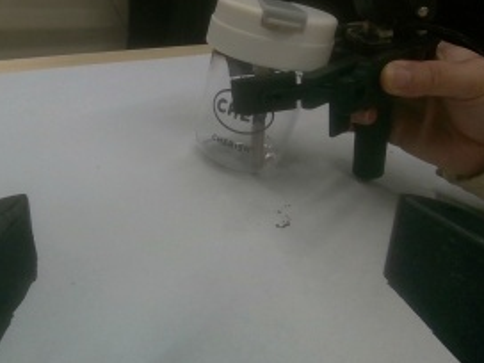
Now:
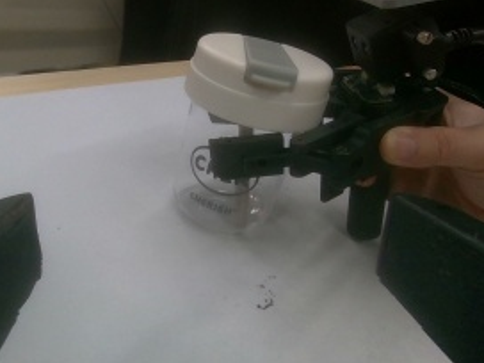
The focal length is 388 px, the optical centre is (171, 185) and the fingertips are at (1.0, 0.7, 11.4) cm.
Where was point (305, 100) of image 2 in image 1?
[313, 41]
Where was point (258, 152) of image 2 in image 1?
[274, 87]
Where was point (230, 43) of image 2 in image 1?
out of view
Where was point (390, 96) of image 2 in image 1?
[389, 38]
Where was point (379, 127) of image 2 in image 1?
[380, 60]
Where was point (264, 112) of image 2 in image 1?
[278, 52]
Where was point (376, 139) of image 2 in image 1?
[376, 71]
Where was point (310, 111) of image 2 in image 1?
[318, 51]
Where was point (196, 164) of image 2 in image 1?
[218, 107]
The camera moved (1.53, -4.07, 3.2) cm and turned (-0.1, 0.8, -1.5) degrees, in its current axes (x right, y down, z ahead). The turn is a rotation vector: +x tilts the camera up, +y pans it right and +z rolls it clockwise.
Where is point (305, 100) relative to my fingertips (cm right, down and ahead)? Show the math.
In image 1: (313, 41)
Lens distortion: small
With the camera's turn undone = (313, 41) rotated by (0.1, -0.8, 1.5) degrees = (311, 45)
Disparity in y = 45 − 100 = -55 px
Pixels from centre = 45 − 185 = -140 px
Depth = (focal length × move down − pixels from centre × move ahead) / disparity = (388 × (-4.07) − (-140) × 3.2) / (-55) = (-1579.16 − (-448)) / (-55) = -1131.16 / (-55) = 20.6 cm
Right of the camera = (x − centre x) × depth / focal length = (305 − 171) × 20.6 / 388 = 7.1 cm
Down from the camera = (y − centre y) × depth / focal length = (100 − 185) × 20.6 / 388 = -4.5 cm
Offset = (right, down, depth) − fingertips = (7.1, -4.5, 20.6) − (1.0, 0.7, 11.4) = (6.1, -5.2, 9.2) cm
Between the fingers? no
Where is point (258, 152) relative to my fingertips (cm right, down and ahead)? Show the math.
In image 1: (274, 87)
Lens distortion: small
With the camera's turn undone = (274, 87) rotated by (0.1, -0.8, 1.5) degrees = (271, 89)
Disparity in y = 89 − 152 = -63 px
Pixels from centre = 89 − 185 = -96 px
Depth = (focal length × move down − pixels from centre × move ahead) / disparity = (388 × (-4.07) − (-96) × 3.2) / (-63) = (-1579.16 − (-307.2)) / (-63) = -1271.96 / (-63) = 20.2 cm
Right of the camera = (x − centre x) × depth / focal length = (258 − 171) × 20.2 / 388 = 4.5 cm
Down from the camera = (y − centre y) × depth / focal length = (152 − 185) × 20.2 / 388 = -1.7 cm
Offset = (right, down, depth) − fingertips = (4.5, -1.7, 20.2) − (1.0, 0.7, 11.4) = (3.5, -2.4, 8.8) cm
Between the fingers? no
